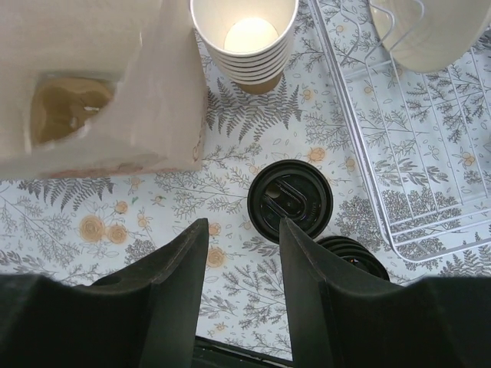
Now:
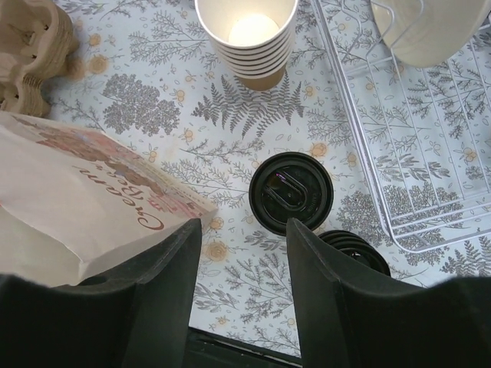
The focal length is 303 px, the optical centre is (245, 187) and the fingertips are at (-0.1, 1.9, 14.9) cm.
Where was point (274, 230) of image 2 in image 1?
[272, 238]
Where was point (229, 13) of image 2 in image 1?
[224, 15]
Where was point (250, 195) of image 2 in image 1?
[248, 203]
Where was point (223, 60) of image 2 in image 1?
[219, 65]
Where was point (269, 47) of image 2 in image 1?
[268, 54]
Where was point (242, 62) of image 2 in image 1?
[239, 69]
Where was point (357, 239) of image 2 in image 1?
[356, 246]
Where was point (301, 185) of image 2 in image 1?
[300, 195]
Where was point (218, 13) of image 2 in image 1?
[213, 16]
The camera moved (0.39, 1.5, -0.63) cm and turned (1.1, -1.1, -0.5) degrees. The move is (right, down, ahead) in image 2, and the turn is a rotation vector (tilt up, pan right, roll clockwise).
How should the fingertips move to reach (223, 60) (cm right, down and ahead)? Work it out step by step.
In image 1: (219, 65)
Lens distortion: small
With the camera's turn undone = (219, 65) rotated by (-1.1, 1.1, 0.5) degrees = (226, 72)
Disparity in y = 72 − 60 = 12 px
Pixels from centre = 72 − 187 = -115 px
Depth = (focal length × move down − pixels from centre × move ahead) / disparity = (303 × 1.5 − (-115) × (-0.63)) / 12 = (454.5 − 72.45) / 12 = 382.05 / 12 = 31.8 cm
Right of the camera = (x − centre x) × depth / focal length = (223 − 245) × 31.8 / 303 = -2.3 cm
Down from the camera = (y − centre y) × depth / focal length = (60 − 187) × 31.8 / 303 = -13.3 cm
From the fingertips = (right, down, depth) − fingertips = (-2.3, -13.3, 31.8) − (-0.1, 1.9, 14.9) = (-2.2, -15.2, 16.9) cm
If I closed now, would that point be between the fingertips? no
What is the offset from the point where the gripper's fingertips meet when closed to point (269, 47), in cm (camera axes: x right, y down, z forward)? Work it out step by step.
In image 1: (268, 54)
Lens distortion: small
With the camera's turn undone = (268, 54) rotated by (-1.1, 1.1, 0.5) degrees = (275, 61)
Disparity in y = 61 − 47 = 14 px
Pixels from centre = 61 − 187 = -126 px
Depth = (focal length × move down − pixels from centre × move ahead) / disparity = (303 × 1.5 − (-126) × (-0.63)) / 14 = (454.5 − 79.38) / 14 = 375.12 / 14 = 26.8 cm
Right of the camera = (x − centre x) × depth / focal length = (269 − 245) × 26.8 / 303 = 2.1 cm
Down from the camera = (y − centre y) × depth / focal length = (47 − 187) × 26.8 / 303 = -12.4 cm
From the fingertips = (right, down, depth) − fingertips = (2.1, -12.4, 26.8) − (-0.1, 1.9, 14.9) = (2.2, -14.3, 11.9) cm
If I closed now, would that point be between the fingertips? no
